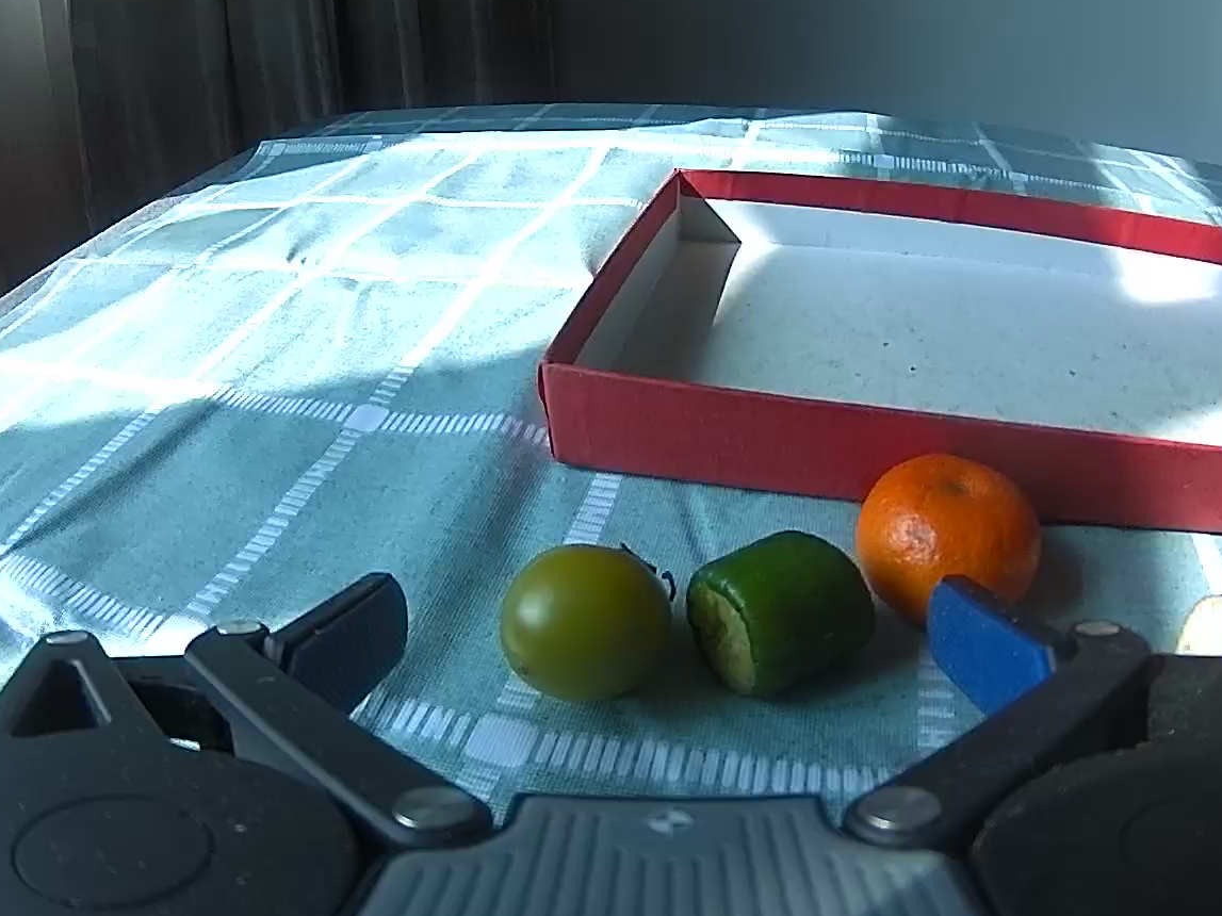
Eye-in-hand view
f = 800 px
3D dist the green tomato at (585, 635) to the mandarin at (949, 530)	8.2 cm
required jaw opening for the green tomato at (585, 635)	3.5 cm
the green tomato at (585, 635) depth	14.9 cm
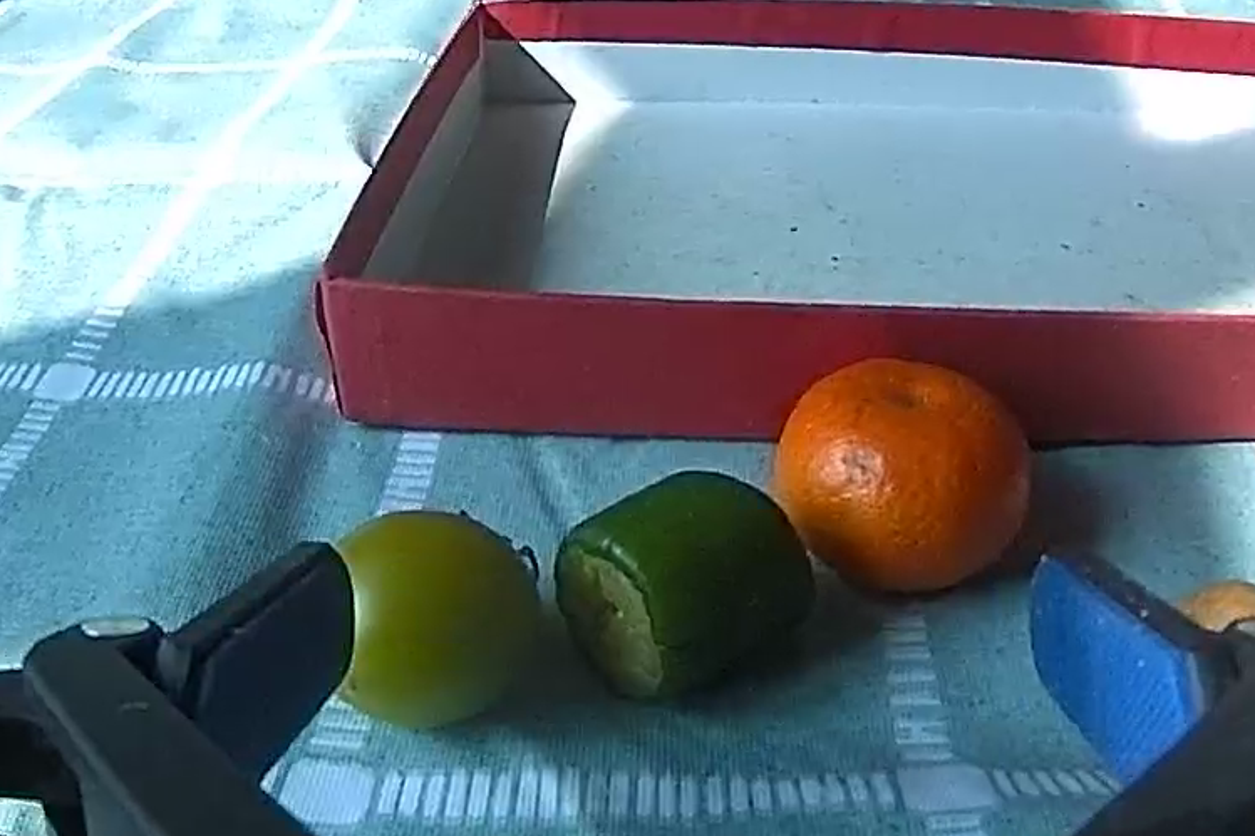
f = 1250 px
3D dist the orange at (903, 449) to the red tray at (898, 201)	14.9 cm
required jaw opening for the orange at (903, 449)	4.5 cm
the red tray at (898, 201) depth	34.3 cm
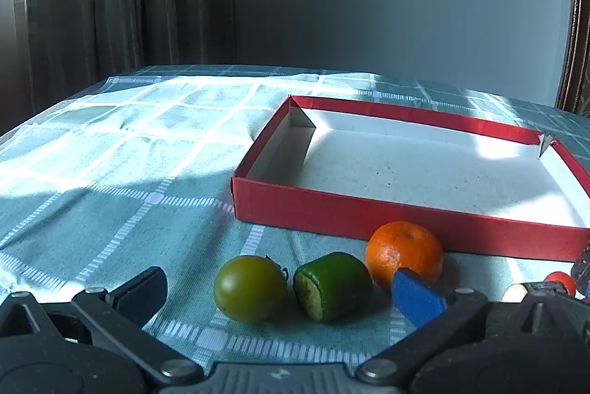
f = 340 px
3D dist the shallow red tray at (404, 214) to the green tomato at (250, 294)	10.5 cm
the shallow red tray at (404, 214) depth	19.7 cm
